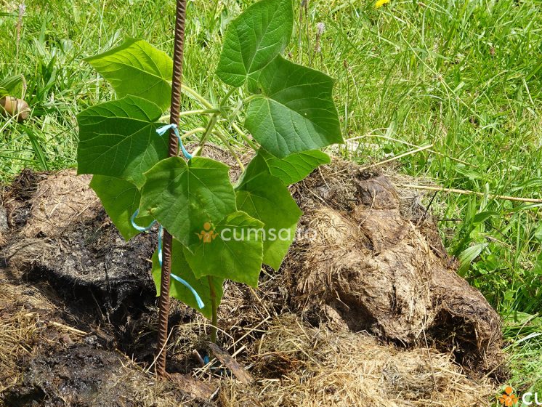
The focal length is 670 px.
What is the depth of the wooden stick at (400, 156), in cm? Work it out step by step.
Edge pixels: (360, 169), (432, 144)
Real size ≈ 30.0 cm
Size in pixels = √((432 - 360)² + (169 - 144)²) = 76 px
Depth = focal length × real size / size in pixels = 670 × 30.0 / 76 = 264.5 cm
